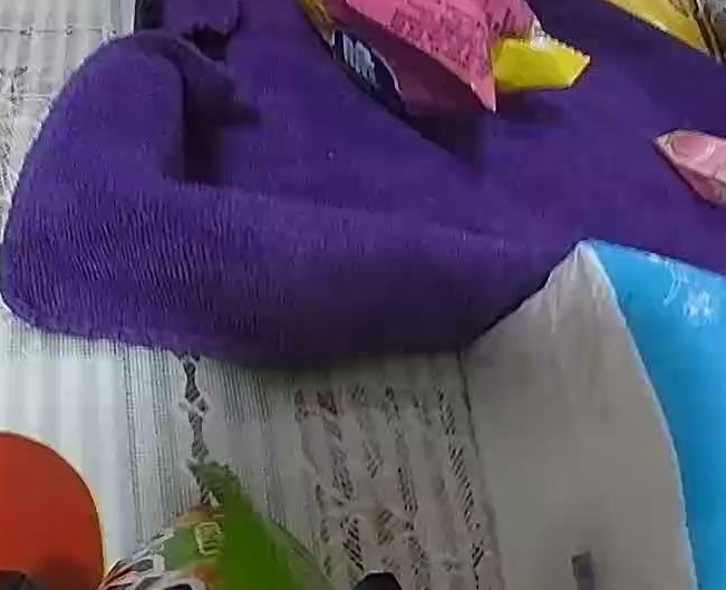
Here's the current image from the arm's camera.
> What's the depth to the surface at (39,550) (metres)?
Estimated at 0.112 m.
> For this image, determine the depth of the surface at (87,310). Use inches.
5.5 in, roughly.
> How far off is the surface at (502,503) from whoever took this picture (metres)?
Roughly 0.155 m.
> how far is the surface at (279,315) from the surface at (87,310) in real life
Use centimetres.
It comes to 4.1 cm.
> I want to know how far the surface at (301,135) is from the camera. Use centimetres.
Around 20.9 cm.
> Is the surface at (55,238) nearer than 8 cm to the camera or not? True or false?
false
